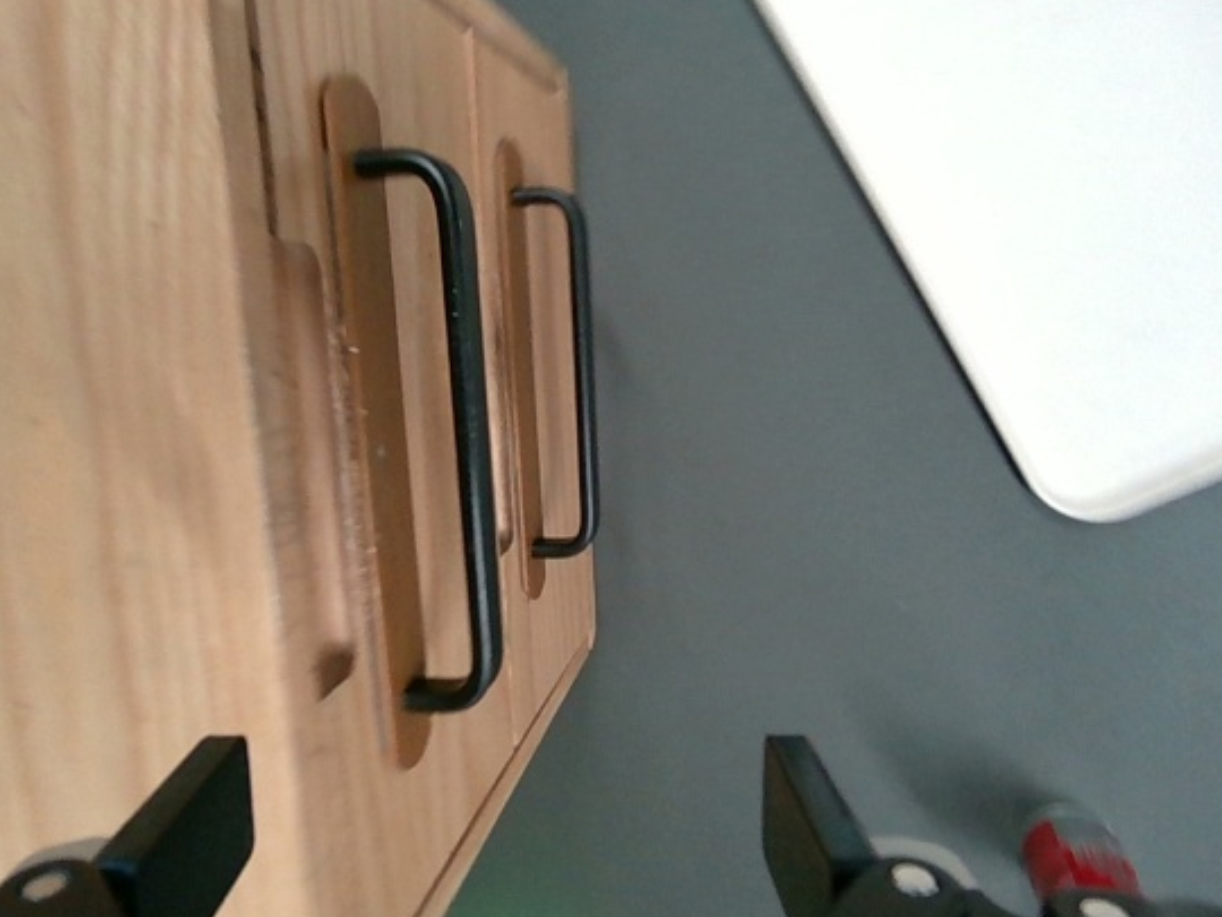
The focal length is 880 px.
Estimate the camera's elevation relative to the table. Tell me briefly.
The camera is 0.516 m above the table.
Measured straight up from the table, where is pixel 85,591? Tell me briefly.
Relative to the table, the height of pixel 85,591 is 0.351 m.
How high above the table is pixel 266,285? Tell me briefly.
Measured up from the table, pixel 266,285 is at 0.339 m.
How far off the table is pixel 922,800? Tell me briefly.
Relative to the table, the height of pixel 922,800 is 0.000 m.
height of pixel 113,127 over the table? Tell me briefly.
Measured up from the table, pixel 113,127 is at 0.348 m.
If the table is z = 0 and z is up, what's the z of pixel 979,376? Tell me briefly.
Pixel 979,376 is 0.000 m above the table.
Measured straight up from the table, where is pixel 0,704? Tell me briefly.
Measured up from the table, pixel 0,704 is at 0.350 m.
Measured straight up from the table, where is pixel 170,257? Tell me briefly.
Measured up from the table, pixel 170,257 is at 0.350 m.
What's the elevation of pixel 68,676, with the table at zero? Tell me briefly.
Pixel 68,676 is 0.351 m above the table.
